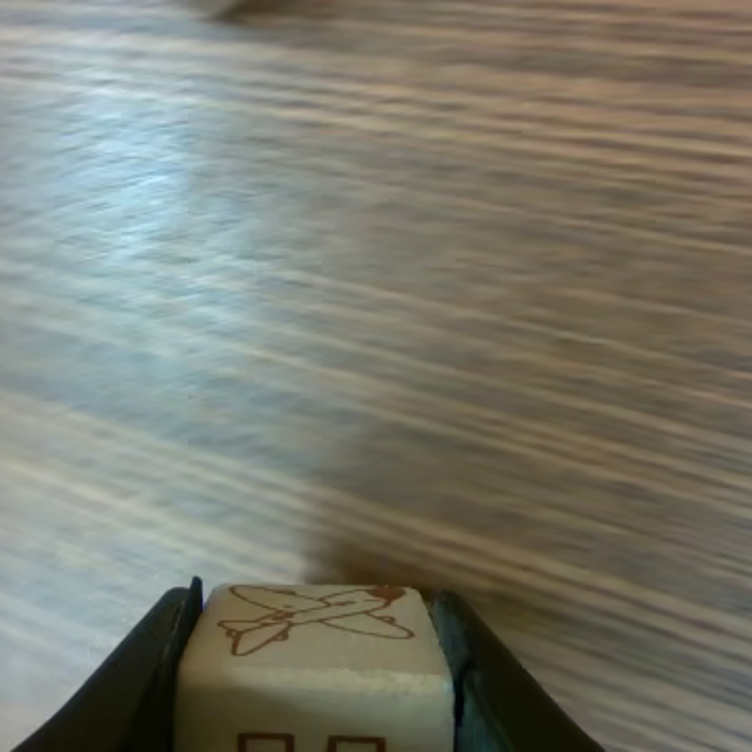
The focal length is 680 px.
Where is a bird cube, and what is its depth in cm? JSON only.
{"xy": [314, 675], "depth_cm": 7.0}
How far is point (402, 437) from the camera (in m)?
0.102
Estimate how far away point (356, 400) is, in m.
0.103
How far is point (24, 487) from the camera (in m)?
0.127
